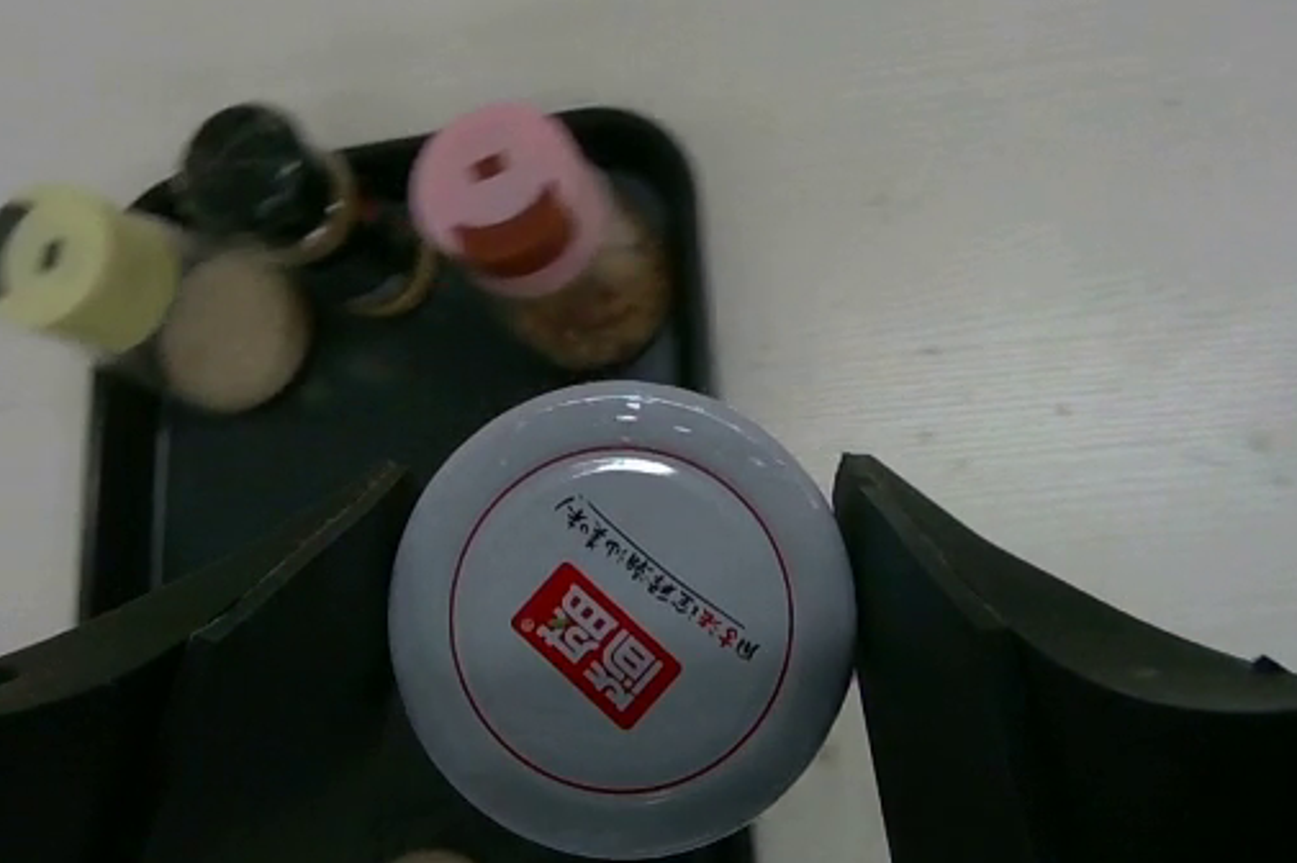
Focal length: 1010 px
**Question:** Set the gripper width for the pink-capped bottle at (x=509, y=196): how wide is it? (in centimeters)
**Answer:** 4.8 centimeters

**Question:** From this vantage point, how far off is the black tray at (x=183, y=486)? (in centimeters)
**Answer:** 39.3 centimeters

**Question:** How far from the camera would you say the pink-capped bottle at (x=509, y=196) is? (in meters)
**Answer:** 0.274 meters

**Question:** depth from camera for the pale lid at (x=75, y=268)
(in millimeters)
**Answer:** 297 millimeters

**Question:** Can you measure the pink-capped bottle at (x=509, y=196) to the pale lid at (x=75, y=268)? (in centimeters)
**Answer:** 13.5 centimeters

